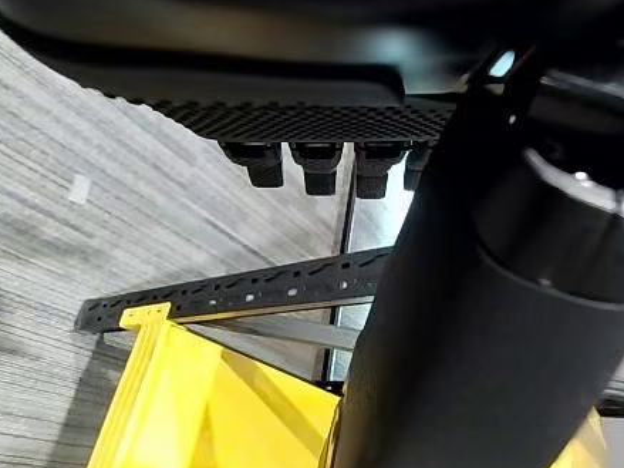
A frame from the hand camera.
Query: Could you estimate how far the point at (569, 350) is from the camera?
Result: About 6.1 cm
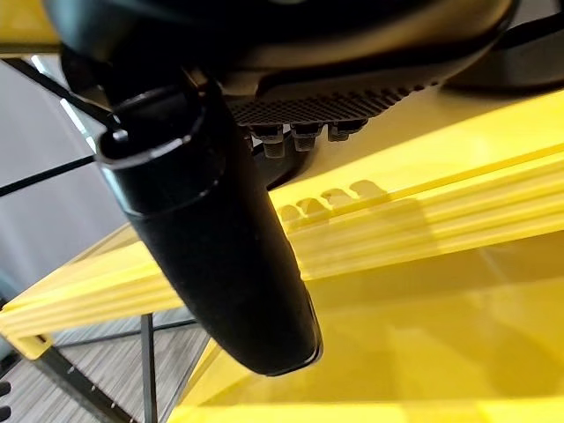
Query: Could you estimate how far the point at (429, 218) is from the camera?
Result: About 16.7 cm
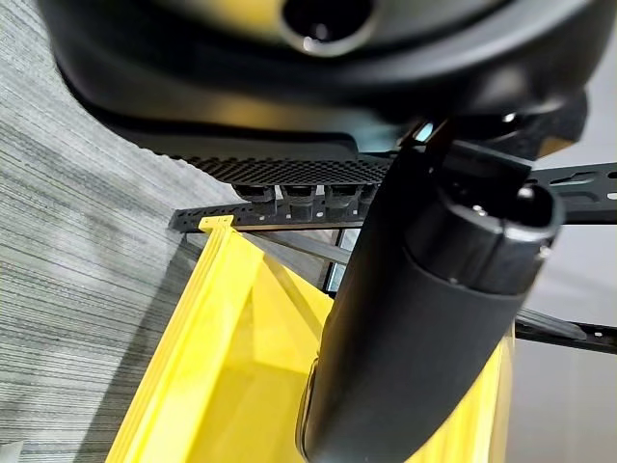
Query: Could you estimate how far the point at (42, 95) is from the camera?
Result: About 44.0 cm
